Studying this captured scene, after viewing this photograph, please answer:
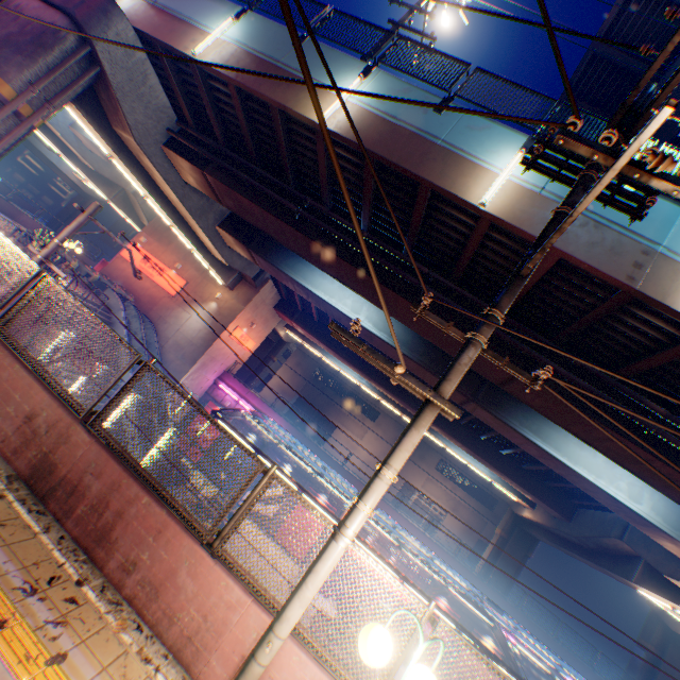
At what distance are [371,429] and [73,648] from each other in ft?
148

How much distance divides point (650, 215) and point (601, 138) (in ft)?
23.0

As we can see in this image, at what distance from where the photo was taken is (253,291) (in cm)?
2658

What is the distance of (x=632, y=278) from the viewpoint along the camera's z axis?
289 inches

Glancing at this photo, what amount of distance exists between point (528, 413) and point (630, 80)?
1693 centimetres

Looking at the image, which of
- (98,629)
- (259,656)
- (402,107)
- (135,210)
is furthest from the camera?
(135,210)

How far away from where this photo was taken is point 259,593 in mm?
4016

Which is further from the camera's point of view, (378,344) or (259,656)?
(378,344)

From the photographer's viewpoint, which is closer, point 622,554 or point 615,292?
point 615,292

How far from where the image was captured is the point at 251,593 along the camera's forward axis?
4.14 meters

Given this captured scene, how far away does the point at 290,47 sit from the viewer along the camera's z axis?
10367 mm

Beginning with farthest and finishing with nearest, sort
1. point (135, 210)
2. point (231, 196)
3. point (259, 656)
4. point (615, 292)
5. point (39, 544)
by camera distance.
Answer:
point (135, 210) → point (231, 196) → point (615, 292) → point (39, 544) → point (259, 656)

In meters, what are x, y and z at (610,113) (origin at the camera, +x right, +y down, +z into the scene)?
(14.30, -12.00, 17.98)

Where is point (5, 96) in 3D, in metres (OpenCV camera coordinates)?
(-9.95, -7.26, 10.12)

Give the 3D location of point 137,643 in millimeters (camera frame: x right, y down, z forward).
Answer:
(-2259, 3386, 3795)

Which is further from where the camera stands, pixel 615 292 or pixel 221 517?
pixel 615 292

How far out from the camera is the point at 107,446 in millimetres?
4836

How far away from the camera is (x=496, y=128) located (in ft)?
28.9

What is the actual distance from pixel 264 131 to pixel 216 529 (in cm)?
1208

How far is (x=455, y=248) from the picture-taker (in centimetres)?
1014

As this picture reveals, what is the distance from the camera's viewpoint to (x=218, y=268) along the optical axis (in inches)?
935

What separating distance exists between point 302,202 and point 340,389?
128 feet

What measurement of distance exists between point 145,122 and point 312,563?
53.0 feet
